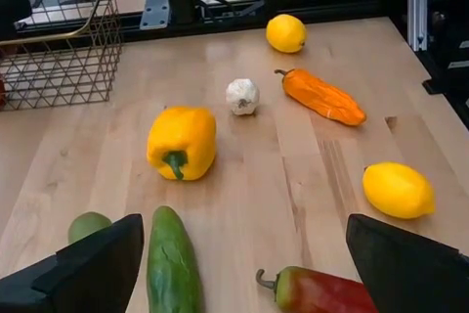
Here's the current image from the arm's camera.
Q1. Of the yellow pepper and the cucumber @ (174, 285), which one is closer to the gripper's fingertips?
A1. The cucumber.

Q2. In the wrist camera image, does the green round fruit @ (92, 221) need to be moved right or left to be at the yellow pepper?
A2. Right.

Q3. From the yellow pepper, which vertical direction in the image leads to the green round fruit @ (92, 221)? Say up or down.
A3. Down.

